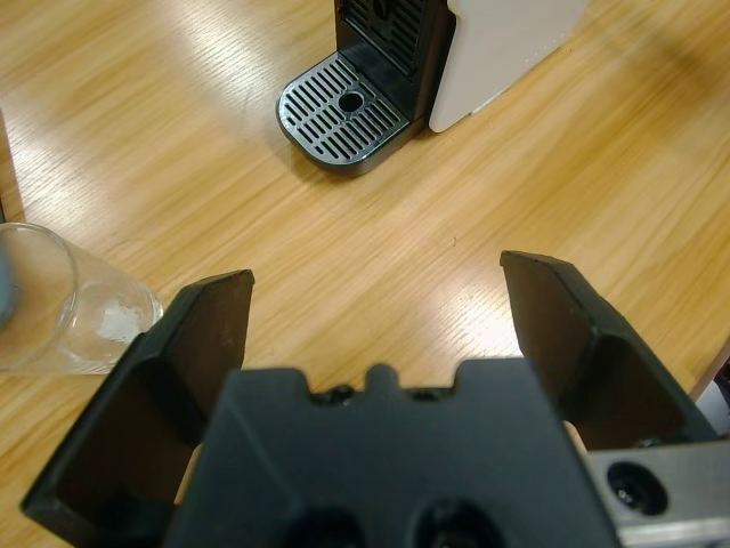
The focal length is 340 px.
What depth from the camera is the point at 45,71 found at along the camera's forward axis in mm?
269

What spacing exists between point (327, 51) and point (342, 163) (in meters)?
0.13

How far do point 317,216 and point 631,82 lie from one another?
318 mm

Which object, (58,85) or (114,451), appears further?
(58,85)

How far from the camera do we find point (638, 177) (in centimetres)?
28.4

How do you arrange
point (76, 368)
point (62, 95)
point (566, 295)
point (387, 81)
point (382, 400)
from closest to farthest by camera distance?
point (382, 400)
point (566, 295)
point (76, 368)
point (387, 81)
point (62, 95)

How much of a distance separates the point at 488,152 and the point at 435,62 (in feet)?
0.32

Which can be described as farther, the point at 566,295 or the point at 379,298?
the point at 379,298

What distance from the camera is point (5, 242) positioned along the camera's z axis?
0.16m

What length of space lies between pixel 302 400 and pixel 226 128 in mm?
281

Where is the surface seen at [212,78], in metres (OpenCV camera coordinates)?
(-0.132, -0.179, 0.277)

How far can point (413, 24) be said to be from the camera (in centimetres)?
19.1

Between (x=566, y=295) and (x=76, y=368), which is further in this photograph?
(x=76, y=368)

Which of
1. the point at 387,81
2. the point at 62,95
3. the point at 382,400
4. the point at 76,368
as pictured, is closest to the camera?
the point at 382,400

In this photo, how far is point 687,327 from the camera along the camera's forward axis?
256 millimetres

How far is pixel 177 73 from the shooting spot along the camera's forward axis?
0.906 feet

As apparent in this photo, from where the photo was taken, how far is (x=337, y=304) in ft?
0.79

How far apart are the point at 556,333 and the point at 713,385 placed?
250 millimetres

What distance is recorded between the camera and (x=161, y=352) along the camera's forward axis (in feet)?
0.24

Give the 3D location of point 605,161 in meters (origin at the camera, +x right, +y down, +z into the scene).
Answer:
(0.197, -0.114, 0.285)

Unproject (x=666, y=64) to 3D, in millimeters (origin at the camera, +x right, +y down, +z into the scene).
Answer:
(286, -225, 318)

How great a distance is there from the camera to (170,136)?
263 mm

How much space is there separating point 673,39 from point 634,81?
0.09m
